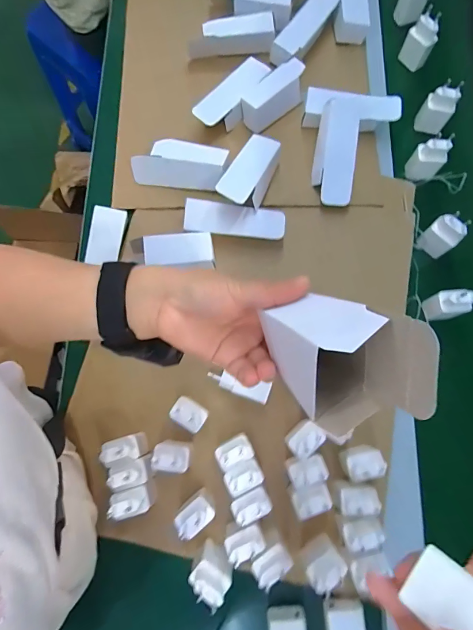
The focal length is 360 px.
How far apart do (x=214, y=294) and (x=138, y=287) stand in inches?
2.35

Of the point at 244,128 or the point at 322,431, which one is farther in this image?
the point at 244,128

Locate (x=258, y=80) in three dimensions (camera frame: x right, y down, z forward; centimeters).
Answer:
(3.2, -34.2, 52.2)

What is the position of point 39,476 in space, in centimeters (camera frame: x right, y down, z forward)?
(-13.5, 11.1, 24.6)

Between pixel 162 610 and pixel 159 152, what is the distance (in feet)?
1.933

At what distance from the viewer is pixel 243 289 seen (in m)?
0.242

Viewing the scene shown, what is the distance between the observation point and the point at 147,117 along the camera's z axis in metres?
0.598

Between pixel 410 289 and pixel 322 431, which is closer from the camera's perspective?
pixel 322 431

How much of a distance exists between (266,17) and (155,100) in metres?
0.207

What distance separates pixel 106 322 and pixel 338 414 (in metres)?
0.179

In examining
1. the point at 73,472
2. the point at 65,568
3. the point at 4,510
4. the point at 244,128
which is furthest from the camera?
the point at 244,128

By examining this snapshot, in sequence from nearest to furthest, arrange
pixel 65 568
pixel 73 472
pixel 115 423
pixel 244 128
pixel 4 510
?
pixel 4 510 < pixel 65 568 < pixel 73 472 < pixel 115 423 < pixel 244 128

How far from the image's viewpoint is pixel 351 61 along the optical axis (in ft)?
1.927

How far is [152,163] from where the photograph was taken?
1.607ft

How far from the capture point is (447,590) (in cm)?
14.2

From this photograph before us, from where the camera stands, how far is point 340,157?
1.568 feet

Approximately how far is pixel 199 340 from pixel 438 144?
1.463ft

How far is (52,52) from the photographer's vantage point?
0.928 m

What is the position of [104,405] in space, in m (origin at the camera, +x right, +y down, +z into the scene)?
(-0.168, 0.115, 0.456)

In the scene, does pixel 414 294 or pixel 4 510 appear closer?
pixel 4 510

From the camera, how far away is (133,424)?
46.1 cm

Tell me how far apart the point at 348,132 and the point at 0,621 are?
0.555 metres

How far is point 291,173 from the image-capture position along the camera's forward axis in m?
0.543
